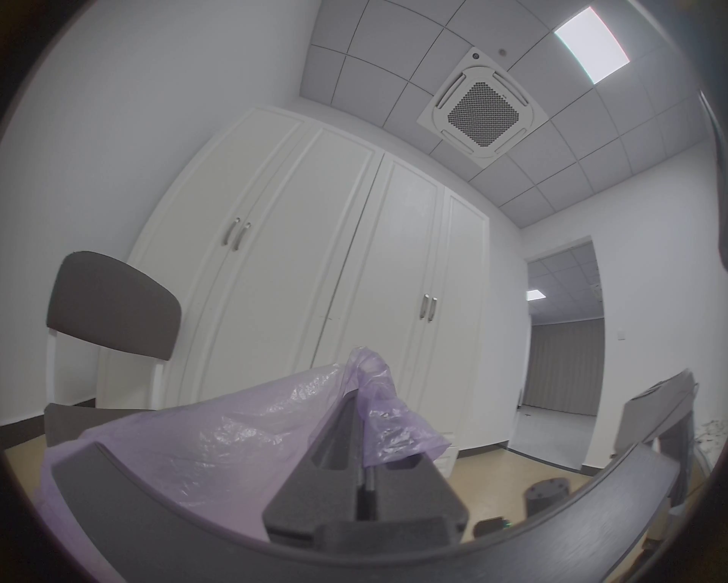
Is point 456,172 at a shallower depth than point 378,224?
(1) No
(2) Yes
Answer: (1) No
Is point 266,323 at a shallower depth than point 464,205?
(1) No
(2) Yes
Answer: (2) Yes
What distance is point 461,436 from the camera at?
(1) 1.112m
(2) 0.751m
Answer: (2) 0.751m
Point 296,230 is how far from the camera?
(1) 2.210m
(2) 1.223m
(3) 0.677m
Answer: (3) 0.677m
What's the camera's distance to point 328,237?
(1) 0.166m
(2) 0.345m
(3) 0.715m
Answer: (3) 0.715m
